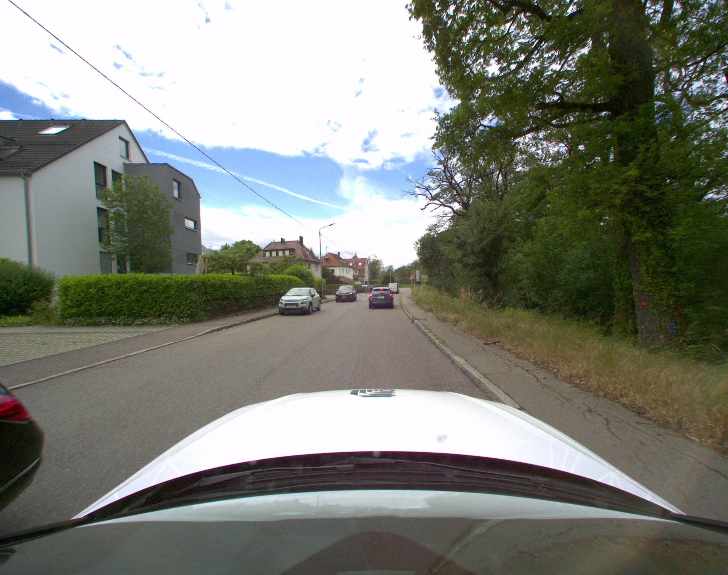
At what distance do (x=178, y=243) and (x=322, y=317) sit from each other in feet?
51.0

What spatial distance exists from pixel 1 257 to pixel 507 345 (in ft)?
78.5

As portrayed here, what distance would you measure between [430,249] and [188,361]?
33.5 meters

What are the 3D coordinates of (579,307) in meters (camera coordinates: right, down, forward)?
(10.85, 1.07, 14.07)

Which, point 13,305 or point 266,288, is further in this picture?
point 266,288

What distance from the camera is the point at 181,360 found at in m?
5.78

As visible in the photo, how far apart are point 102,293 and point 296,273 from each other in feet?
49.7

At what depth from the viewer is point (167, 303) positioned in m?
10.1

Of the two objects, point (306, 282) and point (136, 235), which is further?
point (306, 282)

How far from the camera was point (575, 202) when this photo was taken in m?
7.33

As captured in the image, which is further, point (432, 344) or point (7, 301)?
point (7, 301)

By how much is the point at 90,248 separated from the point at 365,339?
20.1 metres

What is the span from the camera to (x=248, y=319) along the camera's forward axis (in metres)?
12.1

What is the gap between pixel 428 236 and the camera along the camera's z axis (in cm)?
3264

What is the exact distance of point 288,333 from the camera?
915cm

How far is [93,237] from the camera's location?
1741 cm

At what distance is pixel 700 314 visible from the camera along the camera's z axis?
6.03 m

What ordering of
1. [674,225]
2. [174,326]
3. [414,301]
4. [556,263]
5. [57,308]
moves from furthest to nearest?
[414,301] → [556,263] → [57,308] → [174,326] → [674,225]

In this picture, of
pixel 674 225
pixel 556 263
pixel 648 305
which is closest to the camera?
pixel 674 225

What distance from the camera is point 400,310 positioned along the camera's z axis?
17330 mm

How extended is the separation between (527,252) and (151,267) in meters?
24.2

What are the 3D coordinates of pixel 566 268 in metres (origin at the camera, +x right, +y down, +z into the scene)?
(9.73, -0.86, 13.43)

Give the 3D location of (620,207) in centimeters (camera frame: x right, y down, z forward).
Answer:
(638, -198, 691)
